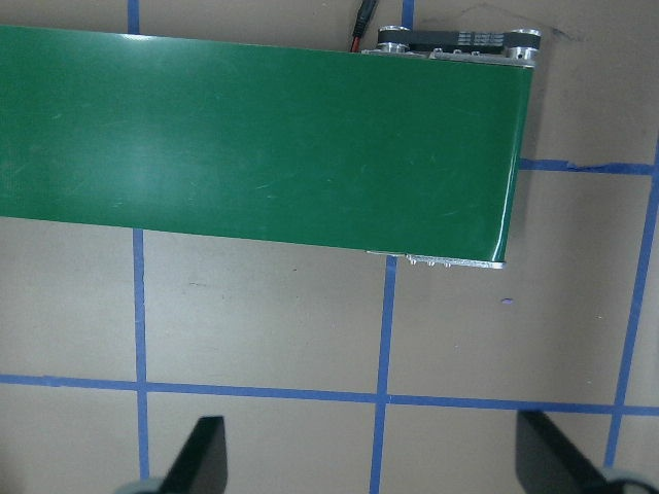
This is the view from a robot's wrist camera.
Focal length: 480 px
Estimate the real-world distance between the point at (405, 226) and the point at (279, 457). Measure in centimeters.
29.0 cm
Which sits closer to the camera, the point at (123, 98) or the point at (373, 333), in this frame?
the point at (123, 98)
Would the point at (405, 226) be more than 100 cm from the camera in this shot?
nope
Can you tell how far the point at (536, 368) is from the camera, in centimeters?
47.8 cm
Is the camera more than 80 cm away from the point at (180, 73)?
nope
